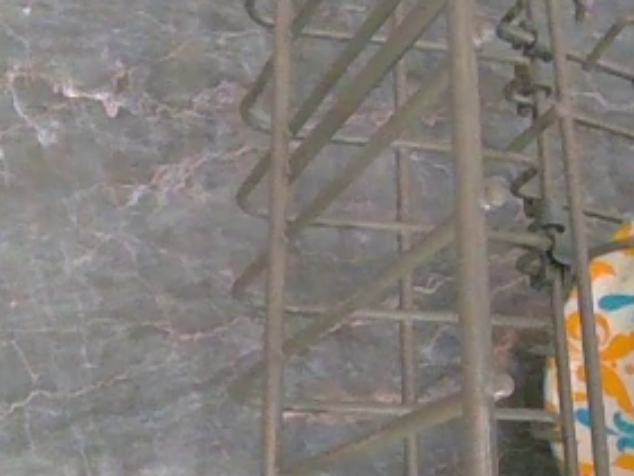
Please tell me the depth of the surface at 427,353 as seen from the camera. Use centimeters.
31.2 centimeters
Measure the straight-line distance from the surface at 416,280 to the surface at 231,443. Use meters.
0.095 meters
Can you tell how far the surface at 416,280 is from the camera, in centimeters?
32.2 centimeters
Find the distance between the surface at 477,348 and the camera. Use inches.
4.8 inches
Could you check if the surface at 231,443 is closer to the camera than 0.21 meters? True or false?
false
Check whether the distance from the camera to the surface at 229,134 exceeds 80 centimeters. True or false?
false
